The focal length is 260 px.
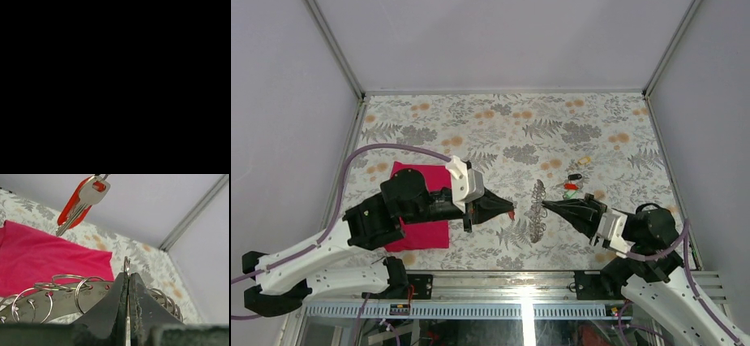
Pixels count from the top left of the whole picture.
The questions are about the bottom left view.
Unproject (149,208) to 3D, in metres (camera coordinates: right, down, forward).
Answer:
(0.135, -0.197, 0.988)

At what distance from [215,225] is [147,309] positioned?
3.100 ft

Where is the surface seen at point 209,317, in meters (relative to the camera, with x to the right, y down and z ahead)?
(0.322, 0.194, 0.874)

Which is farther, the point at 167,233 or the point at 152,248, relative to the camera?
the point at 167,233

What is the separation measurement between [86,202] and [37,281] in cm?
40.2

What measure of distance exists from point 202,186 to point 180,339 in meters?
1.027

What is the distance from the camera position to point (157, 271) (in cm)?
92.2

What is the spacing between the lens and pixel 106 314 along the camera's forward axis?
8.8 cm

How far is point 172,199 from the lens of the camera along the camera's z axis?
97.8 cm

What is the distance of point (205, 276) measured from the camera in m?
0.933

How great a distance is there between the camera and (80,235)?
803 millimetres

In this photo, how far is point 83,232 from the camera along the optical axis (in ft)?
2.708

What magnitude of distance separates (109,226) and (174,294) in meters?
0.356

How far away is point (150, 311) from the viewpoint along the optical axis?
90mm

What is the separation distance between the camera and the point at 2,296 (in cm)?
50.3

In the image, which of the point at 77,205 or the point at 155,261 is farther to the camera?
the point at 155,261

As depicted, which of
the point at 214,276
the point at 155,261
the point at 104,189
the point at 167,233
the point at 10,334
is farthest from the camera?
the point at 167,233

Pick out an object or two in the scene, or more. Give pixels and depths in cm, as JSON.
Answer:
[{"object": "red-headed key", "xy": [80, 204], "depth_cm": 18.0}]
